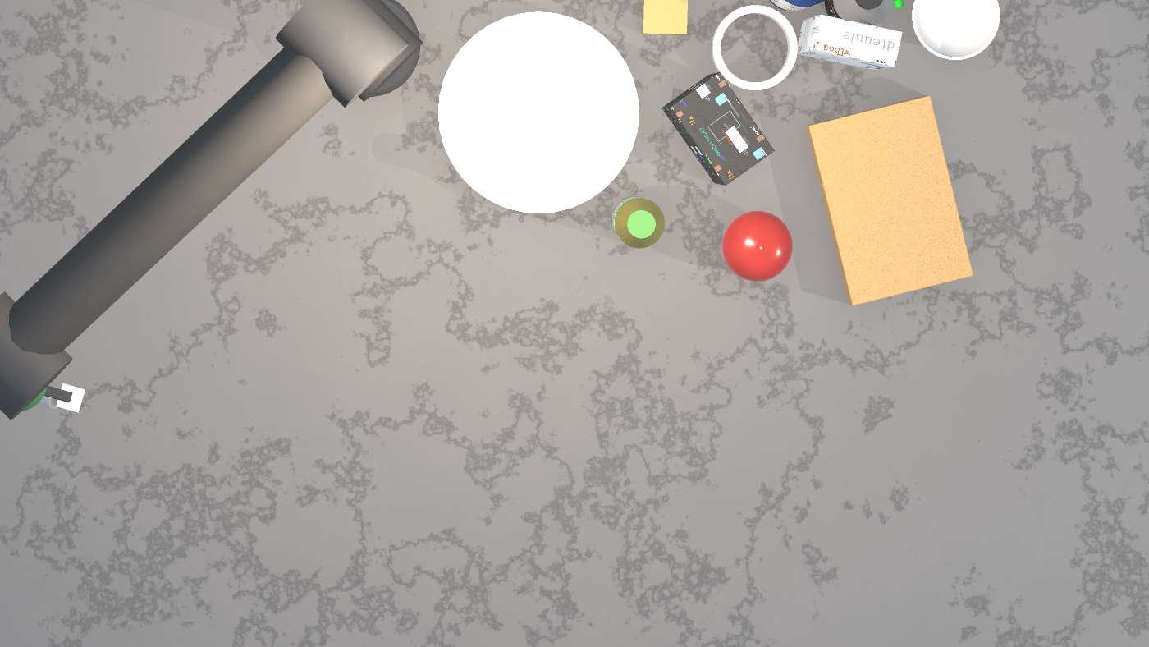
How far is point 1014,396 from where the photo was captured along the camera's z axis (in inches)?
133.68

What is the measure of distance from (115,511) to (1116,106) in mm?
1193

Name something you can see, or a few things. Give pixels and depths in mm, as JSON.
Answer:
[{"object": "bottle", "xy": [638, 222], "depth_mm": 3242}]

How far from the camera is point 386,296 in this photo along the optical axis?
336.8 cm

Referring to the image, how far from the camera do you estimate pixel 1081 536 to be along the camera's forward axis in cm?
340.8

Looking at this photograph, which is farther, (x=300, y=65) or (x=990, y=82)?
(x=990, y=82)

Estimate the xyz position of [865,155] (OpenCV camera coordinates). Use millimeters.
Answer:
(318, -184, 3341)

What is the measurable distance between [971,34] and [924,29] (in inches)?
2.08

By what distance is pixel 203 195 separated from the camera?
9.599 feet

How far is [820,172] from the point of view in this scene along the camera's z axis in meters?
3.34

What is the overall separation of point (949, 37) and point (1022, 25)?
0.08m

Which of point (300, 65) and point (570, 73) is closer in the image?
point (300, 65)

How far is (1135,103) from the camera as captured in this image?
3.38 m

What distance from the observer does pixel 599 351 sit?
337.9cm

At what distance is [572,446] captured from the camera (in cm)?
338.5

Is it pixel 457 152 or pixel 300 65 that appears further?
pixel 457 152

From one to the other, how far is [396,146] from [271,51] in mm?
172

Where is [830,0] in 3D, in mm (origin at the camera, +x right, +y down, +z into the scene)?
(275, -348, 3292)
